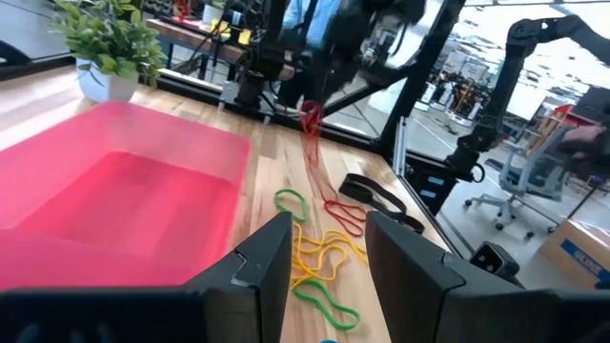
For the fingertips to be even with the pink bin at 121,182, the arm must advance 23.9 cm.
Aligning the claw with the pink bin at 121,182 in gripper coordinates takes 23.0 cm left and 7.7 cm down.
